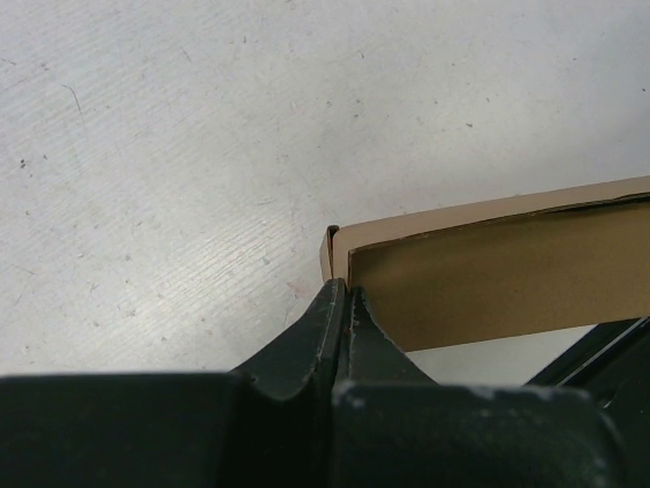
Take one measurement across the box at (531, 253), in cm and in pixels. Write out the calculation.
Physical span ≈ 5.7 cm
Endpoints: (523, 196), (543, 330)
Apparent span = sqrt((543 - 523)^2 + (330 - 196)^2) = 135 px
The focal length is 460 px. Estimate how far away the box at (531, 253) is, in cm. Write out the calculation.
Distance from the camera = focal length * physical span / apparent span = 460 * 5.7 / 135 = 19.4 cm
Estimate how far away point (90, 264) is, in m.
0.250
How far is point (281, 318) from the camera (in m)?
0.259
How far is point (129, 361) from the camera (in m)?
0.248
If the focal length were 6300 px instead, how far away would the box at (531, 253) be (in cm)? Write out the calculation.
Distance from the camera = focal length * physical span / apparent span = 6300 * 5.7 / 135 = 266.0 cm
